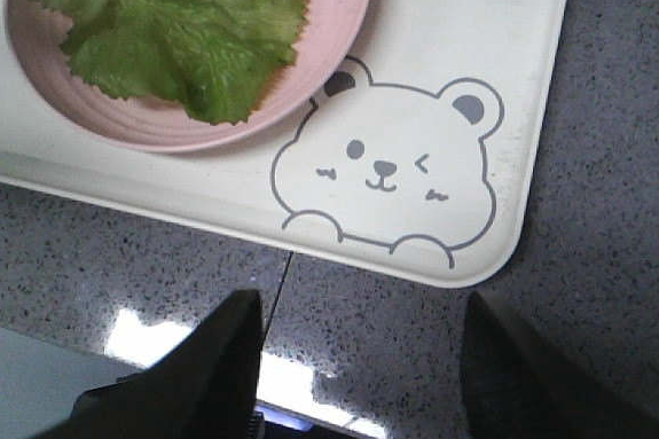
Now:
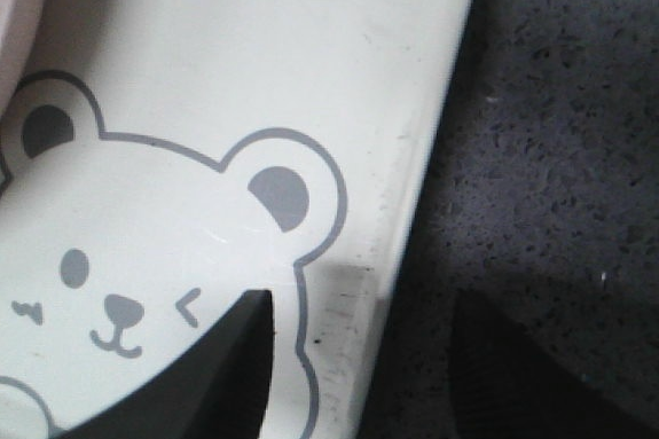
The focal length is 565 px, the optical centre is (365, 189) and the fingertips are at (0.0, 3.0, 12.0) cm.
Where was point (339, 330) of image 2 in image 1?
[505, 168]
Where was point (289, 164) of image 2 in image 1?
[473, 93]
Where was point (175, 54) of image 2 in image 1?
[412, 46]
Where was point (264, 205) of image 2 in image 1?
[460, 113]
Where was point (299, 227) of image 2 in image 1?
[480, 122]
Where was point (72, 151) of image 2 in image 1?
[354, 93]
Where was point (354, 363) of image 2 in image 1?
[516, 182]
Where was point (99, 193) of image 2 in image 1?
[369, 112]
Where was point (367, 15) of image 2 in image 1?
[508, 29]
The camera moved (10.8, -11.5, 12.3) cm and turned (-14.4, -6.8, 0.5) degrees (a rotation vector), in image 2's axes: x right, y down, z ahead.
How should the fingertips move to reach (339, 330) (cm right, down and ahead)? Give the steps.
In image 1: (505, 168)
Lens distortion: small
Without the rotation = (505, 168) rotated by (14.4, 6.8, -0.5) degrees = (586, 16)
Parallax in y = 16 − 330 = -314 px
Pixels from centre = 16 − 189 = -173 px
Depth = (focal length × move down − pixels from centre × move ahead) ÷ parallax = (565 × (-11.5) − (-173) × 12.3) ÷ (-314) = (-6497.5 − (-2127.9)) ÷ (-314) = -4369.6 ÷ (-314) = 13.9 cm
Right of the camera = (x − centre x) × depth ÷ focal length = (339 − 365) × 13.9 ÷ 565 = -0.6 cm
Down from the camera = (y − centre y) × depth ÷ focal length = (330 − 189) × 13.9 ÷ 565 = 3.5 cm
From the fingertips = (right, down, depth) − fingertips = (-0.6, 3.5, 13.9) − (0.0, 3.0, 12.0) = (-0.6, 0.5, 1.9) cm
Would the fingertips close on that exact spot? no
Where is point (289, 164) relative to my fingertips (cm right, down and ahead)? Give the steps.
In image 1: (473, 93)
Lens distortion: small
Without the rotation = (473, 93) rotated by (14.4, 6.8, -0.5) degrees = (555, -71)
Parallax in x = 555 − 289 = 266 px
Pixels from centre = 555 − 365 = 190 px
Depth = (focal length × move right − pixels from centre × move ahead) ÷ parallax = (565 × 10.8 − 190 × 12.3) ÷ 266 = (6102 − 2337) ÷ 266 = 3765 ÷ 266 = 14.2 cm
Right of the camera = (x − centre x) × depth ÷ focal length = (289 − 365) × 14.2 ÷ 565 = -1.9 cm
Down from the camera = (y − centre y) × depth ÷ focal length = (164 − 189) × 14.2 ÷ 565 = -0.6 cm
From the fingertips = (right, down, depth) − fingertips = (-1.9, -0.6, 14.2) − (0.0, 3.0, 12.0) = (-1.9, -3.6, 2.2) cm
Would the fingertips close on that exact spot? no
